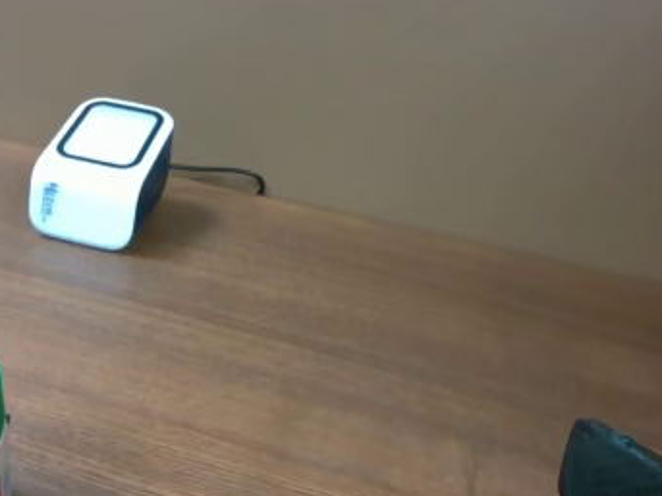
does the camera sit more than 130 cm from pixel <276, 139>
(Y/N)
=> N
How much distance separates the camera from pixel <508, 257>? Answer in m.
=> 0.627 m
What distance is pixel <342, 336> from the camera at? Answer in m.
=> 0.456 m
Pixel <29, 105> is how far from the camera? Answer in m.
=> 0.629 m
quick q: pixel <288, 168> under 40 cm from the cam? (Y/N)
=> N
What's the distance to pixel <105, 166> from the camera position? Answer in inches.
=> 18.8 in
